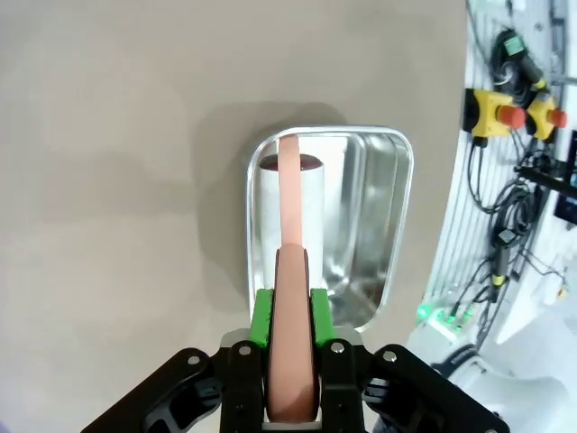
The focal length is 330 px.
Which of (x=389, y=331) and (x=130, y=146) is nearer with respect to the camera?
(x=130, y=146)

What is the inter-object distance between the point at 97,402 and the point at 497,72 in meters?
0.784

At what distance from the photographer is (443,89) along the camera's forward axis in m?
0.283

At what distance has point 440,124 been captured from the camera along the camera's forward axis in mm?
298

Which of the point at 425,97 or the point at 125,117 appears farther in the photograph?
the point at 425,97

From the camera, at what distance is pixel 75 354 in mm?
252

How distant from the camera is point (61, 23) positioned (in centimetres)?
15.2

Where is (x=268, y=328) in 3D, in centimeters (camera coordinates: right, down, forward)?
(-0.7, 4.1, 12.1)

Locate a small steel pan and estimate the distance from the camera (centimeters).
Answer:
(379, 217), 27.5 centimeters

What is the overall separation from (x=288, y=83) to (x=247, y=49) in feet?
0.132

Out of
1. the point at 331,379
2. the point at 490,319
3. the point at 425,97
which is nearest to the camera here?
the point at 331,379

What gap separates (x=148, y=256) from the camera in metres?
0.245

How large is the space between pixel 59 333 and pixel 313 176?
0.264 metres

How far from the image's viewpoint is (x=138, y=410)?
76 millimetres

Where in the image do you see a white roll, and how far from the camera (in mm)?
(263, 217), 204 mm

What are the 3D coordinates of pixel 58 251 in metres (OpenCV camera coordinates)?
(-0.180, 0.023, 0.213)

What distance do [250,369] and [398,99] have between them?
259 mm

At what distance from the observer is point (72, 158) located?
19.3cm

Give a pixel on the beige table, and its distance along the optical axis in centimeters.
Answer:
(118, 180), 21.3 centimeters

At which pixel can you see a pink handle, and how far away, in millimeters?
(290, 271), 152 millimeters

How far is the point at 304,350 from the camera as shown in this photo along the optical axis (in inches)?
4.32
